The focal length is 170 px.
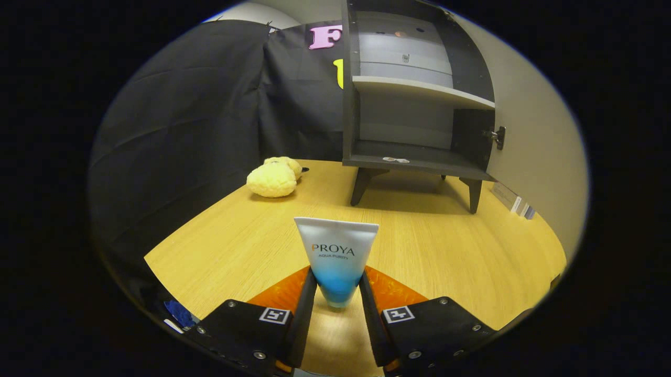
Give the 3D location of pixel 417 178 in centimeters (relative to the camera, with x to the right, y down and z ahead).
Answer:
(25.8, -6.5, 52.8)

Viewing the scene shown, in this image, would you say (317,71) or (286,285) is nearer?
(286,285)

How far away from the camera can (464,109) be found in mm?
341

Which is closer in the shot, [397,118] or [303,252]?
[303,252]

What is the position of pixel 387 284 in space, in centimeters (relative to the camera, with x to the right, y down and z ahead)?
(3.3, 7.2, 10.2)

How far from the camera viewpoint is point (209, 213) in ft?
1.09

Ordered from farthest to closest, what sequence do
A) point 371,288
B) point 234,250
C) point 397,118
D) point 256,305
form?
point 397,118, point 234,250, point 371,288, point 256,305

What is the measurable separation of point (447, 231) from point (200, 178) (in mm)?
920

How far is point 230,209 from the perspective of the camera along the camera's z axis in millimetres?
356

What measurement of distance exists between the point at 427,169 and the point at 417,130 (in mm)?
267

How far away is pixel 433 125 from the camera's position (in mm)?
463

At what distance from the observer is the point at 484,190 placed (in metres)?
0.45

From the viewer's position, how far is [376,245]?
0.27 m

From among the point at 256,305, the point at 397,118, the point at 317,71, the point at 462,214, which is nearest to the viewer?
the point at 256,305

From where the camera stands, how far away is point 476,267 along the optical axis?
0.19 meters

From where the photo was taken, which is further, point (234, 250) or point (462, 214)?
point (462, 214)

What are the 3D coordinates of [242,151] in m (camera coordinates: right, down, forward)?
(-0.499, -0.262, 0.759)

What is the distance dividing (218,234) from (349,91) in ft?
1.33

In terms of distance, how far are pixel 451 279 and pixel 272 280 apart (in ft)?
0.84

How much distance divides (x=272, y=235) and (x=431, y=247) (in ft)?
0.92

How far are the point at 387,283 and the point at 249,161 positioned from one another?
913 mm

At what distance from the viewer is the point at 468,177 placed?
0.29 meters

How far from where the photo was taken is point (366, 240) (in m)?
0.10
